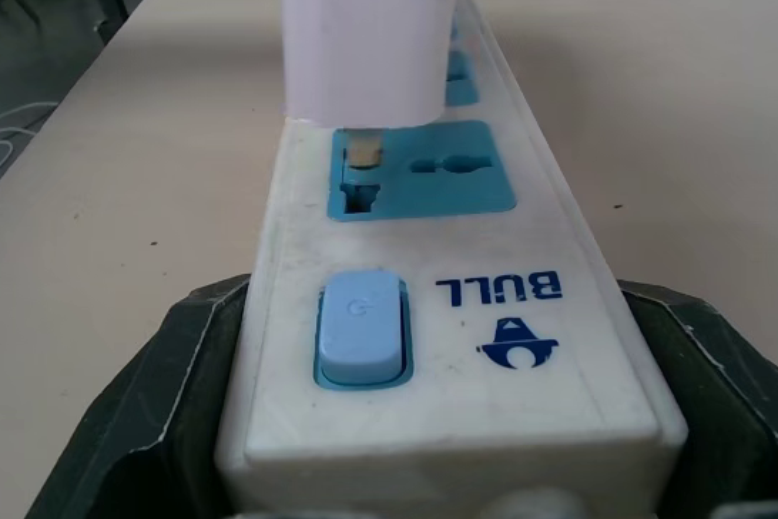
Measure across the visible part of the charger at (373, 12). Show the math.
Real size ≈ 2.1 cm
Endpoints: (281, 12), (453, 12)
Size in pixels = 453 - 281 = 172 px
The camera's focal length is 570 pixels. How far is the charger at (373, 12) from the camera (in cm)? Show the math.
Distance from the camera = focal length · real size / size in pixels = 570 · 2.1 / 172 = 7.0 cm
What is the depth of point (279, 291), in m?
0.078
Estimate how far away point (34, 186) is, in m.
0.182
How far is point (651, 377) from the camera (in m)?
0.066
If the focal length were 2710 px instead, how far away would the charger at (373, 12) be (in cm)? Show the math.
Distance from the camera = focal length · real size / size in pixels = 2710 · 2.1 / 172 = 33.1 cm
